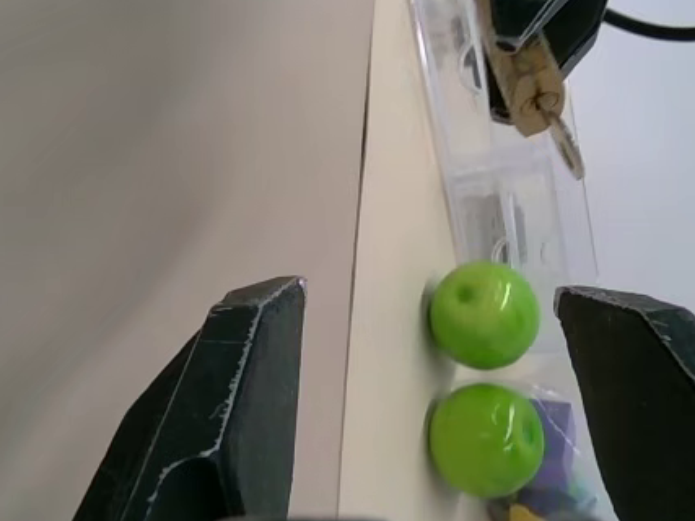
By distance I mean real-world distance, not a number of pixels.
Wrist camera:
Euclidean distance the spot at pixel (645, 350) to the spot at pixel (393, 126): 38 centimetres
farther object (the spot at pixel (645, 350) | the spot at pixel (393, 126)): the spot at pixel (393, 126)
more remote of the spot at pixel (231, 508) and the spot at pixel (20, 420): the spot at pixel (20, 420)
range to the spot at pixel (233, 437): 6 centimetres
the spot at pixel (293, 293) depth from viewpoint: 10 centimetres
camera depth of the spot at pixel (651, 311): 8 centimetres
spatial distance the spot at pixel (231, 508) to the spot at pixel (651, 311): 5 centimetres
